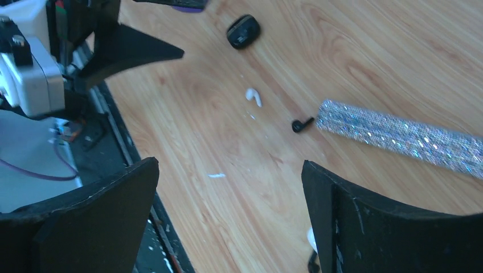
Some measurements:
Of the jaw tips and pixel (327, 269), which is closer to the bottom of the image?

pixel (327, 269)

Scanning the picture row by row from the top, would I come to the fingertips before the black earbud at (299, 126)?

no

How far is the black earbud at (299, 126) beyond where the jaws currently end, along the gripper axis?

13.8 cm

